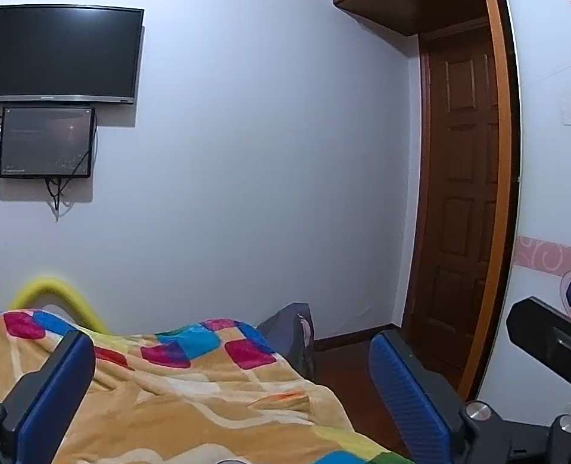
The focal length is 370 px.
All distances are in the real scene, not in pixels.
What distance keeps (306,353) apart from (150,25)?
1.694 metres

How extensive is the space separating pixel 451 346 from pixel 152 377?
1.852 meters

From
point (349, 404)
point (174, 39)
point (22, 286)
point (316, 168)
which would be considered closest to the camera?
point (22, 286)

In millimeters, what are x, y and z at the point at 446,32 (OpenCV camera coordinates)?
(1065, -1244, 1920)

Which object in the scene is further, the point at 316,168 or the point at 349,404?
the point at 316,168

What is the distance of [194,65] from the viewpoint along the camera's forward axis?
5.000ft

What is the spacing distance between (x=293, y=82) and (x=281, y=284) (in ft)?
3.476

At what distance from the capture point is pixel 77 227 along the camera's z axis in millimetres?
1360

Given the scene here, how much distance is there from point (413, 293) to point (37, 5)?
8.579ft

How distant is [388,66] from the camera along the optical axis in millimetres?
2143

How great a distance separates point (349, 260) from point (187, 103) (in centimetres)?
126.0

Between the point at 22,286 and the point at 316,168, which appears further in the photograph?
the point at 316,168

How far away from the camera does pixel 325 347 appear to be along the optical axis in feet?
7.117

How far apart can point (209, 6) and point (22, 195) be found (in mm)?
1233

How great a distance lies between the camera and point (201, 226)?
5.418ft

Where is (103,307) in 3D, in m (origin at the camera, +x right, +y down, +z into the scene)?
(-0.798, 0.337, 1.459)

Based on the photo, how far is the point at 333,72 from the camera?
192.0 cm

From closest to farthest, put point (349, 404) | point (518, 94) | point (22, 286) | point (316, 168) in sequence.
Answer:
point (518, 94) < point (22, 286) < point (349, 404) < point (316, 168)

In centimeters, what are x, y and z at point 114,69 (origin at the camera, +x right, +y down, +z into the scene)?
(-67.9, -67.4, 127.3)

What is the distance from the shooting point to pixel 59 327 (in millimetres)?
746

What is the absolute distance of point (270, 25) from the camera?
1.688m

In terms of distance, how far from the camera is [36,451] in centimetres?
6.9

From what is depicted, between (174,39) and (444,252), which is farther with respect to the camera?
(444,252)
